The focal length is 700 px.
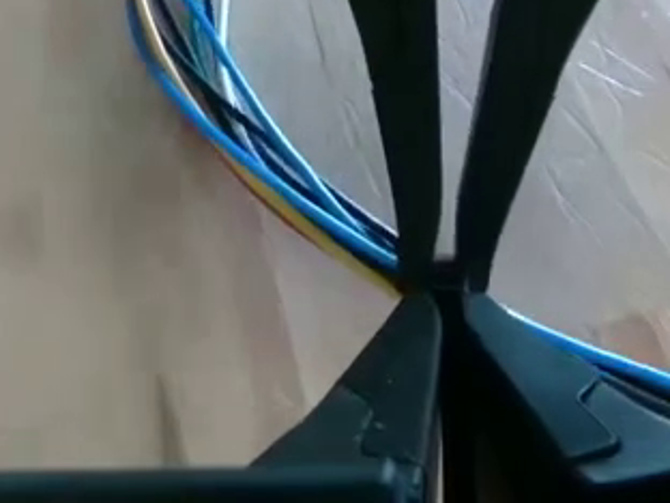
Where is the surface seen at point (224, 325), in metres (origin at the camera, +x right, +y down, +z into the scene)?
(-0.022, 0.014, 0.141)

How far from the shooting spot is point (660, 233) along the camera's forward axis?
157 millimetres

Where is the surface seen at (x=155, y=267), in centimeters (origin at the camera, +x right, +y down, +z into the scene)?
(-3.7, 0.3, 14.6)

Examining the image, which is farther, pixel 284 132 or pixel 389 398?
pixel 284 132

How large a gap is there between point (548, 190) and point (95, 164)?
104 millimetres

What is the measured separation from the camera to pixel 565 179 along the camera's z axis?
16.3cm

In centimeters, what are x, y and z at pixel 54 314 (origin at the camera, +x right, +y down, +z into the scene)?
(-5.4, 1.2, 14.0)

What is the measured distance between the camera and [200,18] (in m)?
0.182

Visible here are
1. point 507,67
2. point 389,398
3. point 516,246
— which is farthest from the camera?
point 516,246

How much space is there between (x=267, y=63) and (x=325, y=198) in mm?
44

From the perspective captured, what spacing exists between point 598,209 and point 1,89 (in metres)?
0.144

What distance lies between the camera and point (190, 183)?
0.156 meters

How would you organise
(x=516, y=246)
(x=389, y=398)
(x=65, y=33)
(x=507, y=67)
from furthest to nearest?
(x=65, y=33) → (x=516, y=246) → (x=507, y=67) → (x=389, y=398)

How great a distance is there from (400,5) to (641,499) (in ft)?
0.255

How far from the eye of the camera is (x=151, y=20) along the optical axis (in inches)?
7.11

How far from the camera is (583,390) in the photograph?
0.070m

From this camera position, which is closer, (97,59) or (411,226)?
(411,226)

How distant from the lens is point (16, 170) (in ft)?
0.511

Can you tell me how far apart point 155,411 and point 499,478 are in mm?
75

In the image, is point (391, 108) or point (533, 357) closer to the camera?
point (533, 357)

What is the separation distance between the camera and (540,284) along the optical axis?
0.149 m

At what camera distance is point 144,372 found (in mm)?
136
